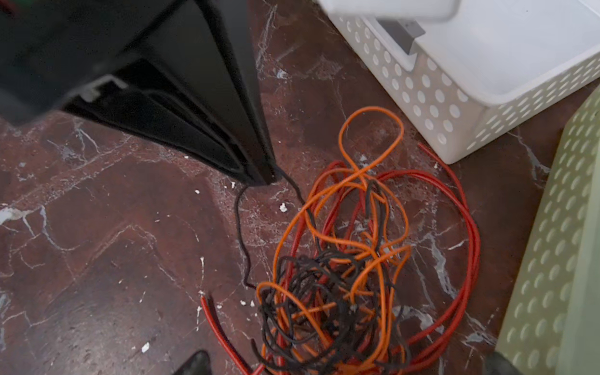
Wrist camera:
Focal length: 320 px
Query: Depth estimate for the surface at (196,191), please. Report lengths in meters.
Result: It's about 0.25 m away.
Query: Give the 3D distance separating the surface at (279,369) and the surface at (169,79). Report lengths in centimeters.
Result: Approximately 16 cm.
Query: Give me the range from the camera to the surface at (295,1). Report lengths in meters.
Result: It's about 0.34 m away.
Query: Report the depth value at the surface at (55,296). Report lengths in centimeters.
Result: Roughly 23 cm.
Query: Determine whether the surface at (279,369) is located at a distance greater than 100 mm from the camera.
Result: Yes
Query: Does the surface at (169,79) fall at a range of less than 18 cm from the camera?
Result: Yes
